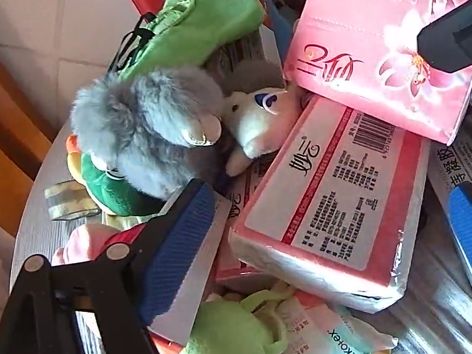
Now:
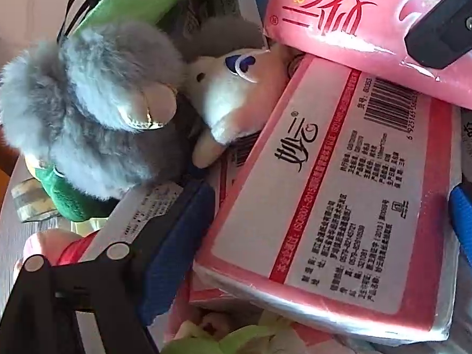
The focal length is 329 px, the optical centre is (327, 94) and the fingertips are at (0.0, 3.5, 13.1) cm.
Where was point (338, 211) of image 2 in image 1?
[329, 202]
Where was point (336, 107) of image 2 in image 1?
[333, 133]
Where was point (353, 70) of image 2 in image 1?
[347, 108]
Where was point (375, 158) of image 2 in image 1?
[357, 169]
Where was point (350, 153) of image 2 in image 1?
[340, 165]
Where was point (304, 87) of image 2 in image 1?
[311, 118]
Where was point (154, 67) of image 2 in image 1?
[206, 102]
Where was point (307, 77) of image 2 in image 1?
[314, 112]
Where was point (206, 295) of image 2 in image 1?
[230, 273]
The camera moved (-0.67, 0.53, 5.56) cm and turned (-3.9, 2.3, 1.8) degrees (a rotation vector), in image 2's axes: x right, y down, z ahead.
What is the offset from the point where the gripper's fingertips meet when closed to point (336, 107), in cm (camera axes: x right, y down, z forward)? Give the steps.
Match in image 1: (333, 133)
Lens distortion: small
Corrected for the turn = (333, 133) rotated by (3.9, -2.3, -1.8) degrees = (321, 110)
Disparity in x = 321 - 336 = -15 px
Pixels from centre = 321 - 327 = -6 px
Depth = (focal length * move right - pixels from centre * move ahead) / disparity = (329 * (-0.67) - (-6) * 5.56) / (-15) = (-220.43 - (-33.36)) / (-15) = -187.07 / (-15) = 12.5 cm
Right of the camera = (x - centre x) * depth / focal length = (336 - 327) * 12.5 / 329 = 0.3 cm
Down from the camera = (y - centre y) * depth / focal length = (107 - 94) * 12.5 / 329 = 0.5 cm
Offset = (right, down, depth) - fingertips = (0.3, 0.5, 12.5) - (0.0, 3.5, 13.1) = (0.3, -3.0, -0.6) cm
Between the fingers? no
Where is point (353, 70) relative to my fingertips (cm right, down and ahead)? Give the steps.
Match in image 1: (347, 108)
Lens distortion: small
Corrected for the turn = (347, 108) rotated by (3.9, -2.3, -1.8) degrees = (334, 85)
Disparity in x = 334 - 353 = -19 px
Pixels from centre = 334 - 327 = 7 px
Depth = (focal length * move right - pixels from centre * move ahead) / disparity = (329 * (-0.67) - 7 * 5.56) / (-19) = (-220.43 - 38.92) / (-19) = -259.35 / (-19) = 13.7 cm
Right of the camera = (x - centre x) * depth / focal length = (353 - 327) * 13.7 / 329 = 1.1 cm
Down from the camera = (y - centre y) * depth / focal length = (70 - 94) * 13.7 / 329 = -1.0 cm
Offset = (right, down, depth) - fingertips = (1.1, -1.0, 13.7) - (0.0, 3.5, 13.1) = (1.1, -4.5, 0.6) cm
Between the fingers? no
